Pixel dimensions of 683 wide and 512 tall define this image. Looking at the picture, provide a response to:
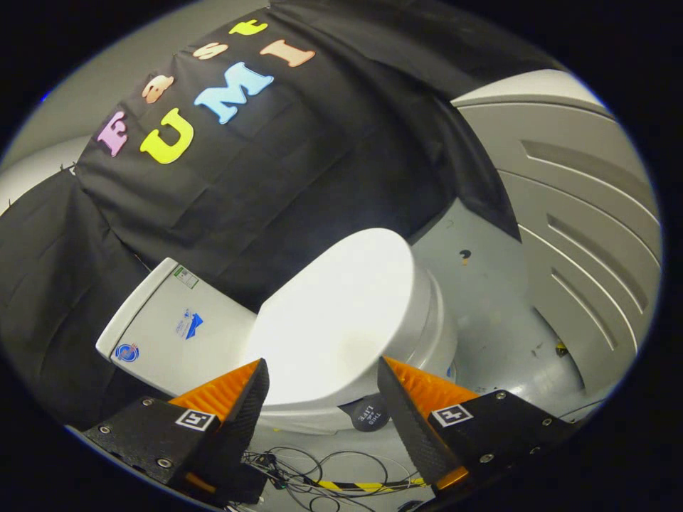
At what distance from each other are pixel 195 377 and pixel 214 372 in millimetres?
48

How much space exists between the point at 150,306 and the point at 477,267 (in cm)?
95.0

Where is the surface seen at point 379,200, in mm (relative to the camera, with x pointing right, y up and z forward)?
(179, 299, 1050)

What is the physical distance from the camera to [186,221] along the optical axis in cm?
96.7

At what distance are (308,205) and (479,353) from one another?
0.920 meters

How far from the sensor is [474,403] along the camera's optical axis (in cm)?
6.8

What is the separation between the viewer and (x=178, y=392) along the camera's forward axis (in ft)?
0.905

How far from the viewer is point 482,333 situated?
1.680ft

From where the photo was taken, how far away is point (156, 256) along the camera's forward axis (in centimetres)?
96.1

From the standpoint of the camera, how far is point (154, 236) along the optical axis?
3.082 feet

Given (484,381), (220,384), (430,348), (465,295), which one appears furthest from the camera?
(465,295)

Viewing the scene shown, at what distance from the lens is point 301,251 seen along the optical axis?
43.49 inches

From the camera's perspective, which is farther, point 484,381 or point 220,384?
point 484,381

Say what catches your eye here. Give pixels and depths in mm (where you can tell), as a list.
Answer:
- toilet lid [341,313]
- tank [169,328]: 365 mm
- black cloth [262,177]: 947 mm
- ribbed grey panel [575,214]
- grey floor [490,299]: 580 mm

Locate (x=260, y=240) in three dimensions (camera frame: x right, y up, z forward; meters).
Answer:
(-0.385, 0.090, 1.056)

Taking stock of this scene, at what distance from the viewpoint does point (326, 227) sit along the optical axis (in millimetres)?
1071

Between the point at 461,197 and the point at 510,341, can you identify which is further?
the point at 461,197

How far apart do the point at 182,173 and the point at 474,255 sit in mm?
1356
